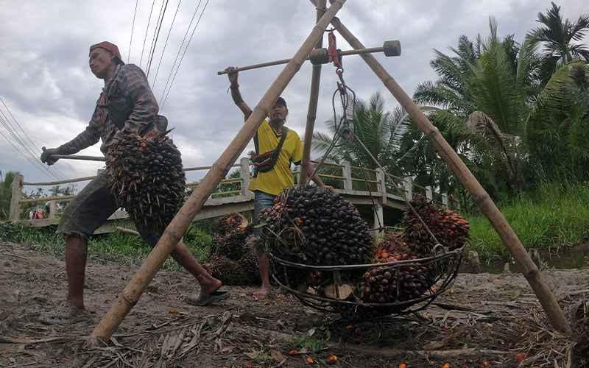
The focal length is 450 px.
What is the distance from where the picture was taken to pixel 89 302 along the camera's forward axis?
323 centimetres

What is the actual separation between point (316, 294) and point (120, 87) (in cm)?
175

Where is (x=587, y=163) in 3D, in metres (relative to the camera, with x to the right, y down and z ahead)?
(9.19, -0.66, 13.98)

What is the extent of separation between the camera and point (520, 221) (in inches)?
353

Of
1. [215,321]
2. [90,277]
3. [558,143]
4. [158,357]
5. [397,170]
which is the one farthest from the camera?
[397,170]

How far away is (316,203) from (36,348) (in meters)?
1.53

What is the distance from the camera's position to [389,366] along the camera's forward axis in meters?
2.12

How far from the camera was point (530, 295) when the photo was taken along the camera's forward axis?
3.63 meters

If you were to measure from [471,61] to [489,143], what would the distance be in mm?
9395

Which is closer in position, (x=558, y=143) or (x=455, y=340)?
(x=455, y=340)

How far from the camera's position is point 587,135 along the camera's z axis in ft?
41.5

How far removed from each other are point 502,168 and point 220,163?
1531 cm

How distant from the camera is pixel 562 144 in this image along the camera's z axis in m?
13.9

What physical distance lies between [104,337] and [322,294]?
1.06m

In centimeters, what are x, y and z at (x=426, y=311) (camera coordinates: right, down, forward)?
(91, 88, 308)

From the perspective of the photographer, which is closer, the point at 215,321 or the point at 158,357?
the point at 158,357

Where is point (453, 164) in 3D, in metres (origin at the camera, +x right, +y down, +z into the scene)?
(0.91, -0.11, 2.54)

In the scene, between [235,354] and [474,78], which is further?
[474,78]

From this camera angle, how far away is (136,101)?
2.75 meters

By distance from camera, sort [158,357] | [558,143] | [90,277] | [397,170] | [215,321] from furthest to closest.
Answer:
[397,170] > [558,143] > [90,277] > [215,321] > [158,357]

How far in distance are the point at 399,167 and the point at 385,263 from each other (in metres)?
21.4

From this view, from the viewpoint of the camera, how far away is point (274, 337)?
2.40 meters

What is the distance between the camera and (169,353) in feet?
6.79
